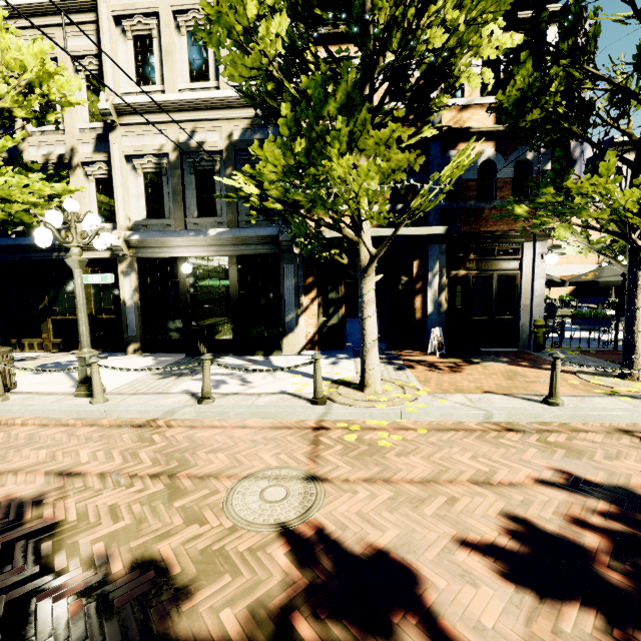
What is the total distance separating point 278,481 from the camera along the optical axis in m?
3.58

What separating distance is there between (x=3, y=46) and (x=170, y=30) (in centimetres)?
417

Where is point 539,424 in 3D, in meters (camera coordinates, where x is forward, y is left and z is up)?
(4.91, -3.35, -1.59)

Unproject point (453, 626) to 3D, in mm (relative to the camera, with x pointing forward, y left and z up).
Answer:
(2047, -848, -1954)

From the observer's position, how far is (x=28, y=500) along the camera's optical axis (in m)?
3.37

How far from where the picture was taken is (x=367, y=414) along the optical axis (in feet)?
16.9

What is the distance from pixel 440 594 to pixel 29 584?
3022mm

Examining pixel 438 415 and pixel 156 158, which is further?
pixel 156 158

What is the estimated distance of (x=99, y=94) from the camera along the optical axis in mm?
9758

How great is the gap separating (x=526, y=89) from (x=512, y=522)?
7.48m

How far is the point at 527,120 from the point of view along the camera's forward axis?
21.6ft

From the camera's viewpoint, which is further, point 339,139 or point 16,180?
point 16,180

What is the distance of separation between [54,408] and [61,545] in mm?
3702

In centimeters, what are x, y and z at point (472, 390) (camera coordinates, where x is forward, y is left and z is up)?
(616, -291, -134)

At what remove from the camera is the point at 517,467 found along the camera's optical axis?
378 cm

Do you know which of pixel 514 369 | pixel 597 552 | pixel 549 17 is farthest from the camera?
pixel 549 17

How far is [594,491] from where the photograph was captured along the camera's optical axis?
332 cm

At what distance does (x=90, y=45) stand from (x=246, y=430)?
12151mm

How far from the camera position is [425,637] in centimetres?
198

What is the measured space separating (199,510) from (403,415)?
10.5ft

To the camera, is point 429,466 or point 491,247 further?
point 491,247

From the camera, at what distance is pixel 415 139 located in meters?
5.92

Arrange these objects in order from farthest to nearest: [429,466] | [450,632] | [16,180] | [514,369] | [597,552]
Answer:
[514,369], [16,180], [429,466], [597,552], [450,632]
